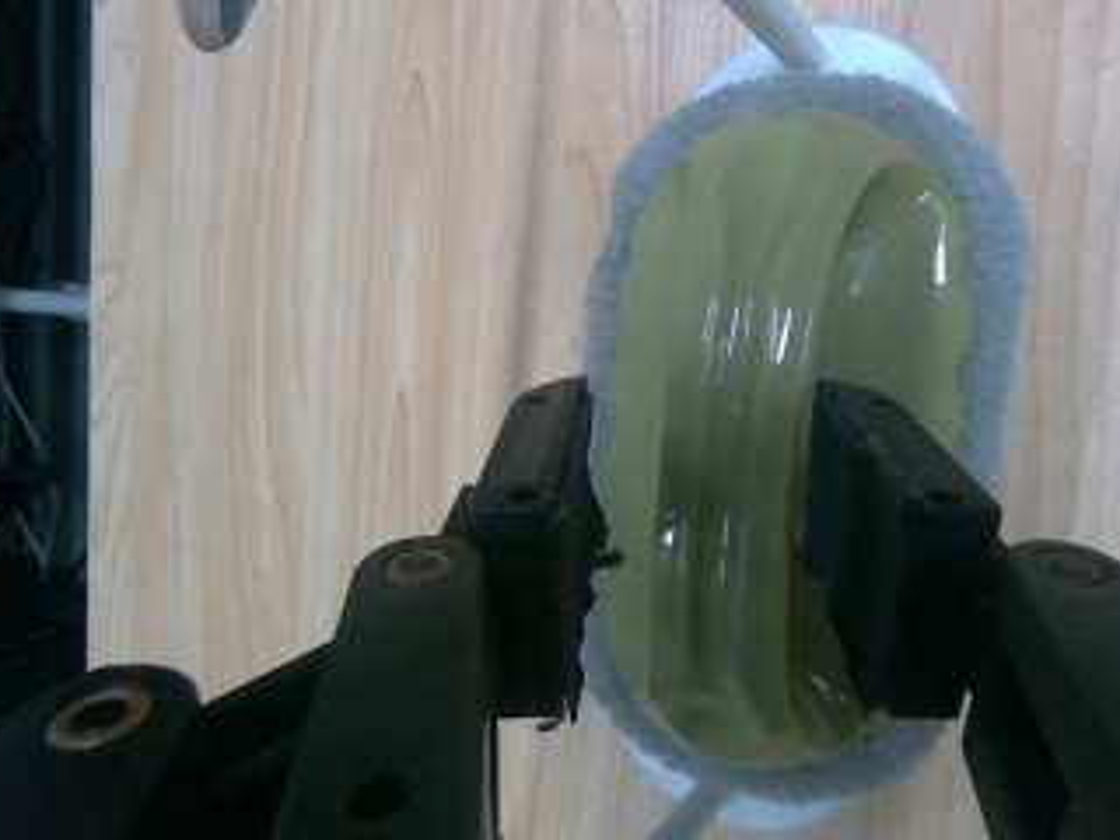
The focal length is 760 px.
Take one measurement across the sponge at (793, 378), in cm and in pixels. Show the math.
Real size ≈ 11.3 cm
Endpoints: (734, 787), (838, 77)
Size in the image = √((838 - 734)² + (787 - 77)²) = 718 px
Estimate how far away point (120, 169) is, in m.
0.309
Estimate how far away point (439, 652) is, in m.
0.061
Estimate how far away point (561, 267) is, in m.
0.207
